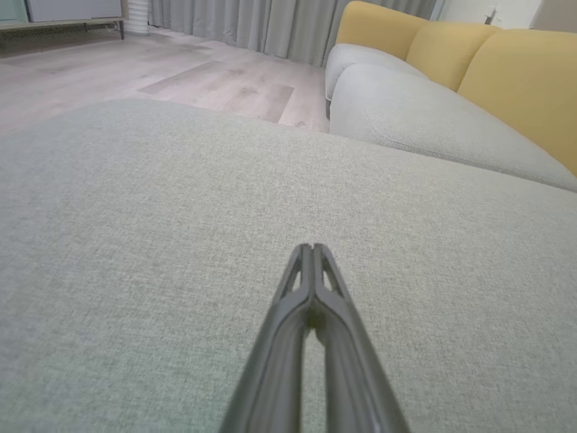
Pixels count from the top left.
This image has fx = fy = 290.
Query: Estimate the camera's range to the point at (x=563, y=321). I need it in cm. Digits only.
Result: 18.1
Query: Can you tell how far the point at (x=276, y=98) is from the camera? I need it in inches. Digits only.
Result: 75.8
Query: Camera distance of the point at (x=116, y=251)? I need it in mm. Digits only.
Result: 177
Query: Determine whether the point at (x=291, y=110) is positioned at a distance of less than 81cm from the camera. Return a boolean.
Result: False
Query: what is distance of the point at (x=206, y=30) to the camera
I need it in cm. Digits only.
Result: 334.5
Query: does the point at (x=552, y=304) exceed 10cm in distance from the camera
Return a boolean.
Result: True
